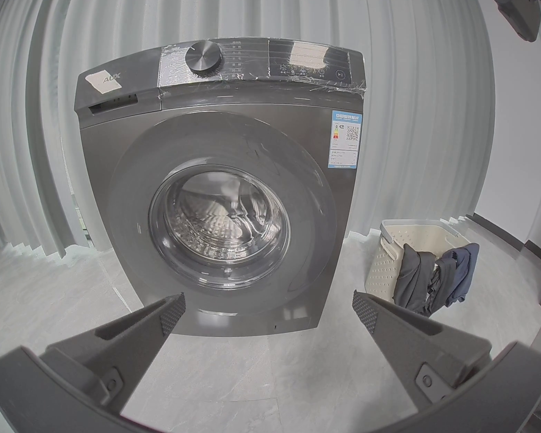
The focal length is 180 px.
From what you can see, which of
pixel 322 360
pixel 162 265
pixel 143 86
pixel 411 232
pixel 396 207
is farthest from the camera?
pixel 396 207

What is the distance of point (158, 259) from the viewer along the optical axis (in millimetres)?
360

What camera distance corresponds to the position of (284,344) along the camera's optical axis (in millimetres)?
565

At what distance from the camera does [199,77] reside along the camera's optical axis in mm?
225

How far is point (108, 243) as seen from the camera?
0.931 metres

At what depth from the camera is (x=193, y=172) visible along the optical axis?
300 millimetres

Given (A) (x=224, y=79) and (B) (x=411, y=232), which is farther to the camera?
(B) (x=411, y=232)

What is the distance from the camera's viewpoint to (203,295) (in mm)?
410

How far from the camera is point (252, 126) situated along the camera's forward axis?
0.804 ft

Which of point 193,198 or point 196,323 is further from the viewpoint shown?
point 196,323

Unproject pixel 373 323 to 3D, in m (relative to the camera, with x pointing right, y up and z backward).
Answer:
(0.054, -0.056, -0.079)

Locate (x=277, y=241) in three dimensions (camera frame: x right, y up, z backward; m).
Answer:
(0.015, -0.054, -0.389)

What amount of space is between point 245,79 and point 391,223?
0.735m

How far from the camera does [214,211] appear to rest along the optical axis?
1.304 ft

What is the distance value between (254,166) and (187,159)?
113 mm

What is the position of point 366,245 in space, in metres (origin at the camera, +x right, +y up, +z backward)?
(0.626, -0.196, -1.092)

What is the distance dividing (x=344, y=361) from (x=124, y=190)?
2.573 ft

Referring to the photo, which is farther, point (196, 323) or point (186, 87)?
point (196, 323)

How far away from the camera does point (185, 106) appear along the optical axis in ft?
0.814

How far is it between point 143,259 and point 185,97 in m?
0.349

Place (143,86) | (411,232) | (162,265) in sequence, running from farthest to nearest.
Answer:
(411,232)
(162,265)
(143,86)

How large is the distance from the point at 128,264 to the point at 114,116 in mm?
323

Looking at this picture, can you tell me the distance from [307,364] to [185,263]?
19.90 inches
